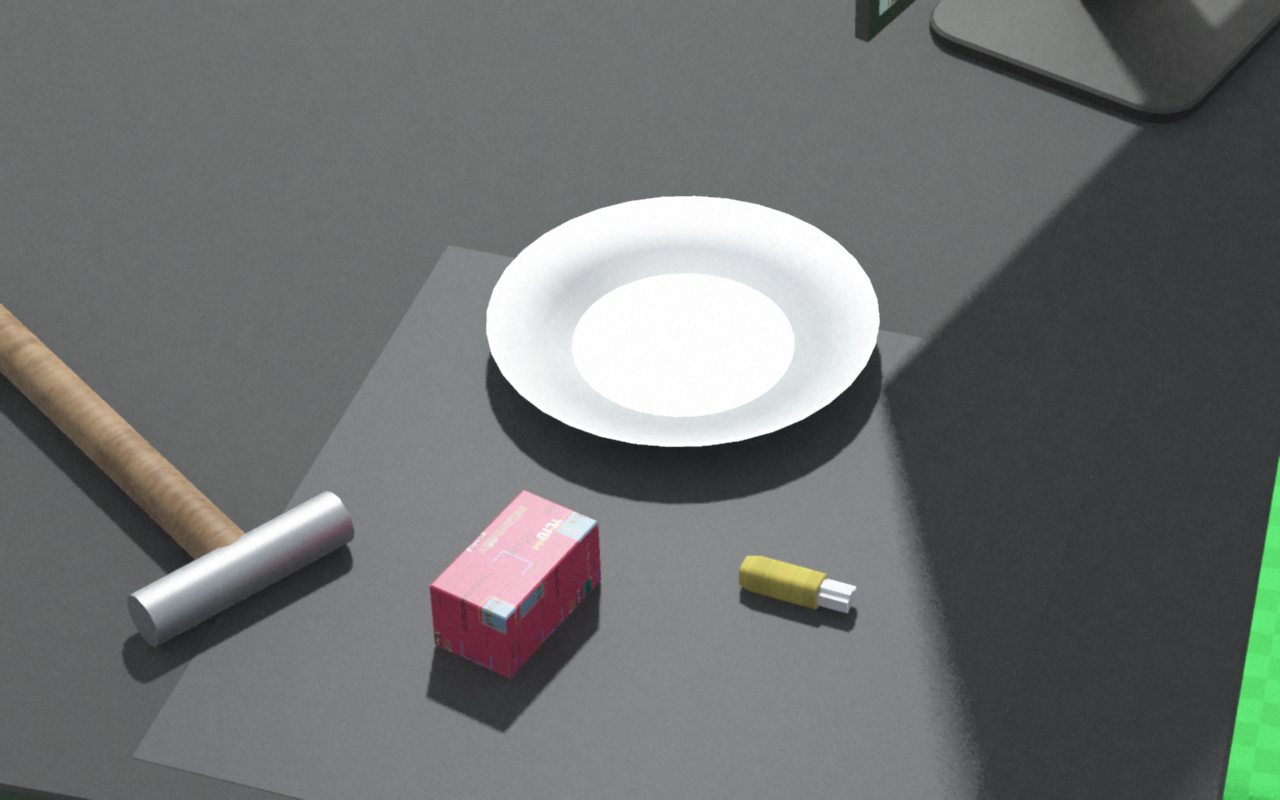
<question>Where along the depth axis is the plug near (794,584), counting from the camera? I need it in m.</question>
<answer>1.56 metres.</answer>
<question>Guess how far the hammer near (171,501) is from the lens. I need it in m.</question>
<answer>1.60 metres.</answer>
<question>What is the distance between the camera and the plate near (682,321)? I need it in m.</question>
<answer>1.72 metres.</answer>
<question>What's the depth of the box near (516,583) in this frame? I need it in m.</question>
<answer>1.53 metres.</answer>
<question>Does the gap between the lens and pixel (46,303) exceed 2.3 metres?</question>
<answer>No.</answer>
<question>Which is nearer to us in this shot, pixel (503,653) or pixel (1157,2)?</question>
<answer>Pixel (503,653).</answer>
